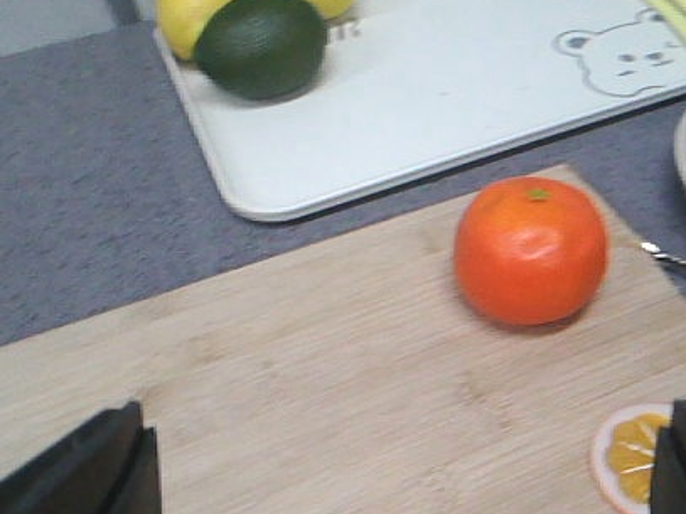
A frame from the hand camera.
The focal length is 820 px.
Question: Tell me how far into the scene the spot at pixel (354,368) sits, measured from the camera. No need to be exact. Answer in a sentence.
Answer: The spot at pixel (354,368) is at a depth of 370 mm.

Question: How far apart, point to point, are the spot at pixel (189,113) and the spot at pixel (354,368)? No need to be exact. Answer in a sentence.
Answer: The segment joining the spot at pixel (189,113) and the spot at pixel (354,368) has a length of 241 mm.

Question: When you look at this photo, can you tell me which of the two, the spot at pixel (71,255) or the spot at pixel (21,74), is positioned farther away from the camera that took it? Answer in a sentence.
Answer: Of the spot at pixel (71,255) and the spot at pixel (21,74), the more remote from the camera is the spot at pixel (21,74).

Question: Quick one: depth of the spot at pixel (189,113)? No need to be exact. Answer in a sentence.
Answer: The depth of the spot at pixel (189,113) is 537 mm.

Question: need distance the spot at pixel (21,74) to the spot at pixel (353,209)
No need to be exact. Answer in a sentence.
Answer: A straight line from the spot at pixel (21,74) to the spot at pixel (353,209) would be 295 mm long.

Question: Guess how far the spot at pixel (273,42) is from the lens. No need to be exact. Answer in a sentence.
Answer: Along the camera's viewing axis, the spot at pixel (273,42) is 517 mm out.

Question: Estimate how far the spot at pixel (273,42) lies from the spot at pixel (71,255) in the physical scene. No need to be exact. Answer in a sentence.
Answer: Measured in 3D, the distance from the spot at pixel (71,255) to the spot at pixel (273,42) is 176 mm.

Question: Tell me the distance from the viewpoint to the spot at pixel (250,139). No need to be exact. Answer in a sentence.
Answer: The scene depth at the spot at pixel (250,139) is 530 mm.

